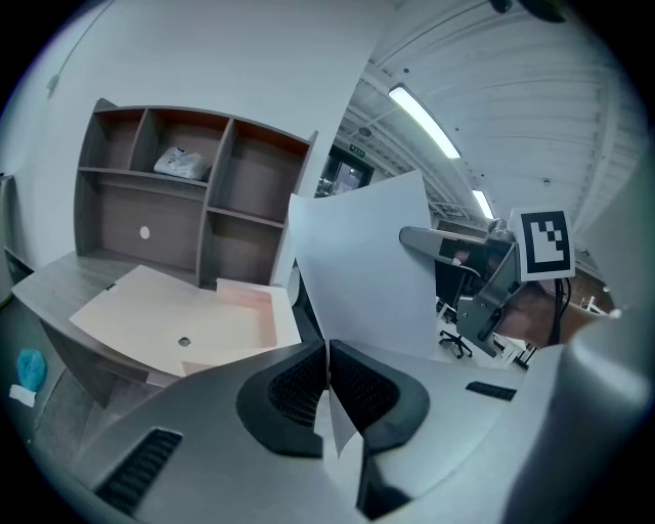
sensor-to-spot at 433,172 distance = 2459 millimetres
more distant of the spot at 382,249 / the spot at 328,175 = the spot at 328,175
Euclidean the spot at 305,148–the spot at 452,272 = 533 millimetres
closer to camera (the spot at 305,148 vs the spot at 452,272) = the spot at 452,272
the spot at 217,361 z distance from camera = 212 millimetres
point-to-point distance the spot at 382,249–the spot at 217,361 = 323 millimetres
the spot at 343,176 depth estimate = 3202 millimetres
